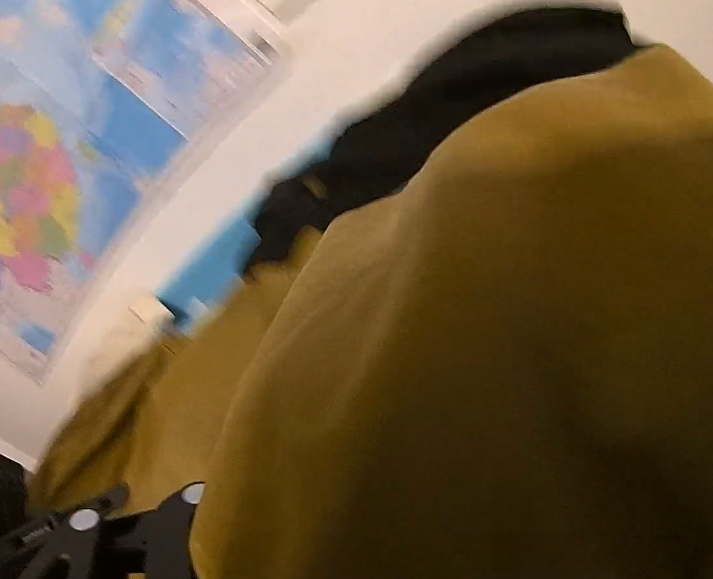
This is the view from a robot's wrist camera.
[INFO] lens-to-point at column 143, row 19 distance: 306 mm.
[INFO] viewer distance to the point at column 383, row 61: 353 mm.
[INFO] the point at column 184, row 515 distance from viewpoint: 66 mm.
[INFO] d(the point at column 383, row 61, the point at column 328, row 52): 55 mm.
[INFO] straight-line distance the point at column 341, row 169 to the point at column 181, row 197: 255 mm.
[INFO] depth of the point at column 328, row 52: 348 mm.
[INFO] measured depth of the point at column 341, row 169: 303 mm.
